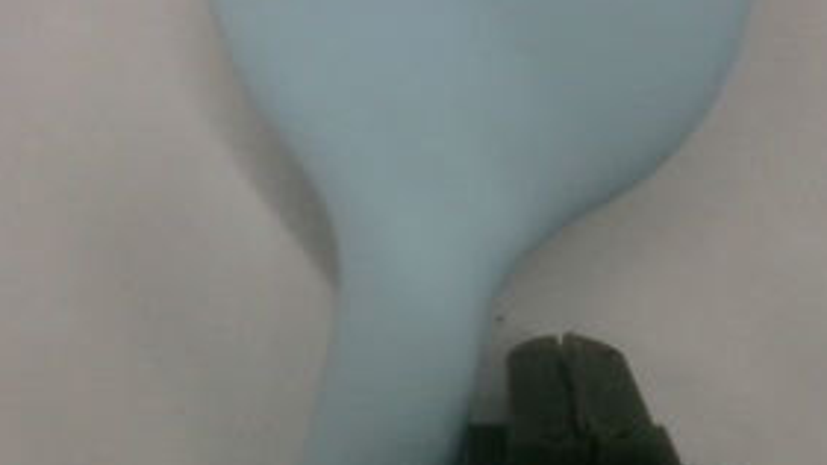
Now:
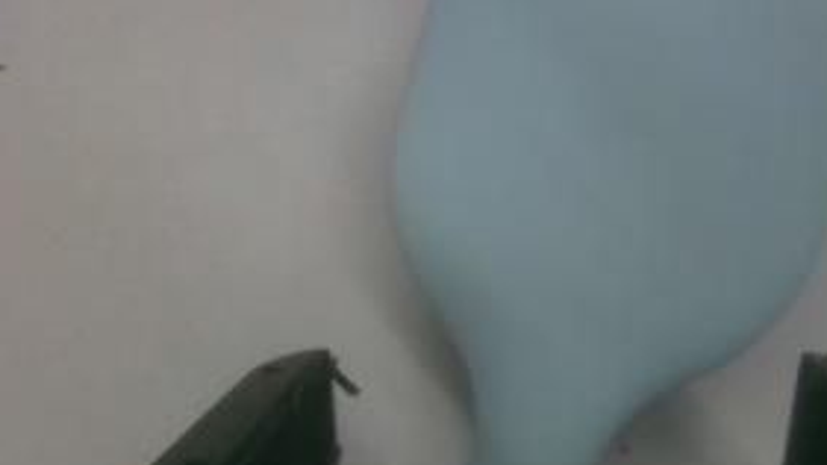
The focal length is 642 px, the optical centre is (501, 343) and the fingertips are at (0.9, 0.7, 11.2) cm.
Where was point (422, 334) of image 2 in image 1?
[265, 167]
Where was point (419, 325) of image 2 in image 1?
[262, 159]
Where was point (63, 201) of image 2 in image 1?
out of view
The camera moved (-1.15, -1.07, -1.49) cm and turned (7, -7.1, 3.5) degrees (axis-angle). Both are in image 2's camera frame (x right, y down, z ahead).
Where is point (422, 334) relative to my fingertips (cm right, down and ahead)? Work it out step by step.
In image 1: (265, 167)
Lens distortion: small
Without the rotation = (265, 167) rotated by (-7, 7.1, -3.5) degrees = (349, 265)
Shift in x = 349 − 422 = -73 px
Pixels from centre = 349 − 501 = -152 px
Depth = (focal length × move right − pixels from centre × move ahead) ÷ shift = (642 × (-1.15) − (-152) × (-1.49)) ÷ (-73) = (-738.3 − 226.48) ÷ (-73) = -964.78 ÷ (-73) = 13.2 cm
Right of the camera = (x − centre x) × depth ÷ focal length = (422 − 501) × 13.2 ÷ 642 = -1.6 cm
Down from the camera = (y − centre y) × depth ÷ focal length = (334 − 343) × 13.2 ÷ 642 = -0.2 cm
Offset = (right, down, depth) − fingertips = (-1.6, -0.2, 13.2) − (0.9, 0.7, 11.2) = (-2.5, -0.9, 2.0) cm
Between the fingers? no
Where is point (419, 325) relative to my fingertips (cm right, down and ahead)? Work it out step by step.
In image 1: (262, 159)
Lens distortion: small
Without the rotation = (262, 159) rotated by (-7, 7.1, -3.5) degrees = (346, 258)
Shift in x = 346 − 419 = -73 px
Pixels from centre = 346 − 501 = -155 px
Depth = (focal length × move right − pixels from centre × move ahead) ÷ shift = (642 × (-1.15) − (-155) × (-1.49)) ÷ (-73) = (-738.3 − 230.95) ÷ (-73) = -969.25 ÷ (-73) = 13.3 cm
Right of the camera = (x − centre x) × depth ÷ focal length = (419 − 501) × 13.3 ÷ 642 = -1.7 cm
Down from the camera = (y − centre y) × depth ÷ focal length = (325 − 343) × 13.3 ÷ 642 = -0.4 cm
Offset = (right, down, depth) − fingertips = (-1.7, -0.4, 13.3) − (0.9, 0.7, 11.2) = (-2.6, -1.1, 2.1) cm
Between the fingers? no
